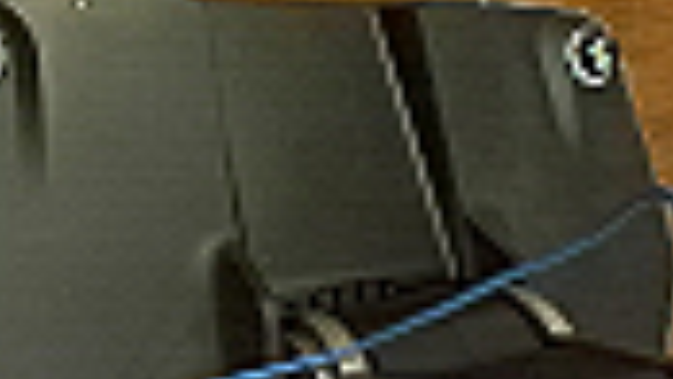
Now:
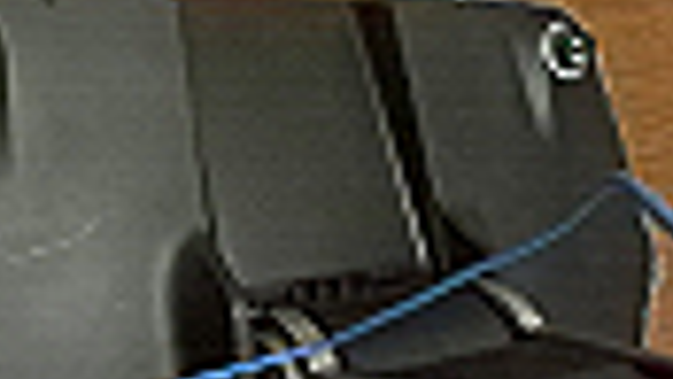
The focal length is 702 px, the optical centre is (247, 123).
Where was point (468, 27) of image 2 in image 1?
[492, 34]
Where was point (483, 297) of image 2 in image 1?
[514, 305]
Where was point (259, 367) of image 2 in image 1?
[289, 369]
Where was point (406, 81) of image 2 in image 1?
[428, 84]
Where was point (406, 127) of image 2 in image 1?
[428, 129]
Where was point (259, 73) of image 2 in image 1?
[285, 78]
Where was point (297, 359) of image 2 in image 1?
[328, 362]
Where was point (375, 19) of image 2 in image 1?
[398, 21]
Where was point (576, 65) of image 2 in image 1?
[600, 73]
